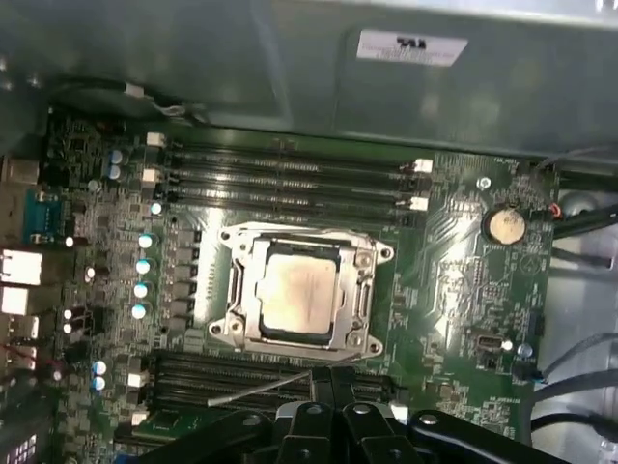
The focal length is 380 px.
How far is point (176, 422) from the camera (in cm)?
22.0
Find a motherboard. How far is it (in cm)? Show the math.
Pixel: (245, 258)
Opposite edges: (62, 287), (541, 333)
Apparent size = sqrt((541 - 62)^2 + (333 - 287)^2) = 481 px
Physical size ≈ 28.8 cm
Distance = focal length * physical size / apparent size = 380 * 28.8 / 481 = 22.8 cm
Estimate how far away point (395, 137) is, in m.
0.217
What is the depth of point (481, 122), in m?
0.175
